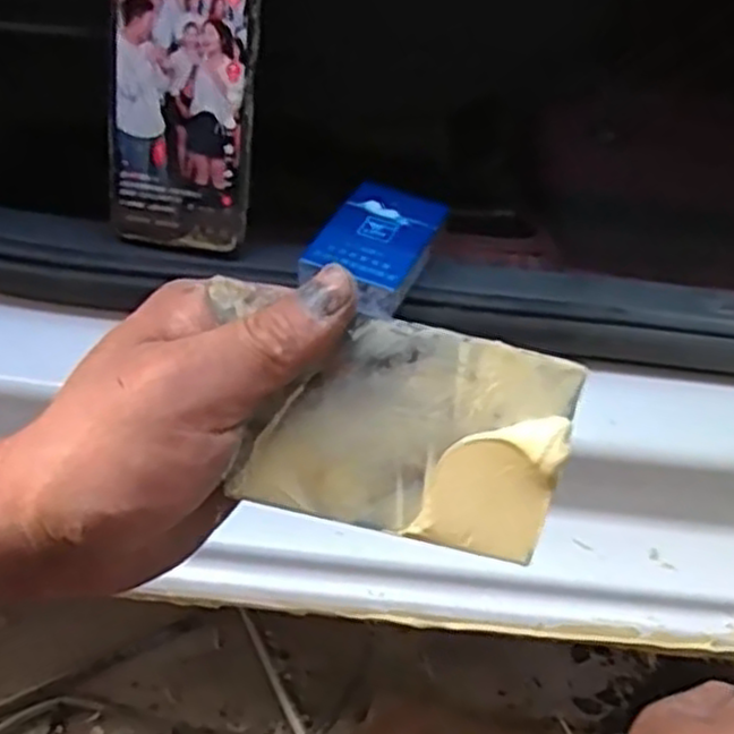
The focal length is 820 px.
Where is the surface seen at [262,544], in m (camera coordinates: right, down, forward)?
(-0.057, 0.097, 0.445)

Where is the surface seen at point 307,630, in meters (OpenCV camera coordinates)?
(-0.053, 0.236, 0.723)

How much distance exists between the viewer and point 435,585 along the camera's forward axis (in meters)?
0.45

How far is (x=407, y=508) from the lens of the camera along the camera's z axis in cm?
29.0

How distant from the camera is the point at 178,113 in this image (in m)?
0.45

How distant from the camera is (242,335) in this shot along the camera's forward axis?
10.19 inches

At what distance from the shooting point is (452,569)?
44.9 centimetres

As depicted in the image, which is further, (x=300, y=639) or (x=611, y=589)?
(x=300, y=639)

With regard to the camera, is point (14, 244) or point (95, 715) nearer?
point (14, 244)

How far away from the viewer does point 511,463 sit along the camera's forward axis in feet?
0.94

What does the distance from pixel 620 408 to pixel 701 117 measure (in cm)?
58.1

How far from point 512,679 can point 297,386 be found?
1.736 feet

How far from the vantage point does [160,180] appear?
1.497 feet

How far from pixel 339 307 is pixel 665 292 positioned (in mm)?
286

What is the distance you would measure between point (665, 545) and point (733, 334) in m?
0.12

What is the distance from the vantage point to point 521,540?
292 millimetres

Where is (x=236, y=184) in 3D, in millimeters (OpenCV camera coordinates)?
(-71, -98, 454)

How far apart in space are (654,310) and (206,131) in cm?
26.7

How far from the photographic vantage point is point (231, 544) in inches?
17.44

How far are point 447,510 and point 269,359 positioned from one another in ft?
0.28

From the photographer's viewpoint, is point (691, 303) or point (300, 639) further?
point (300, 639)
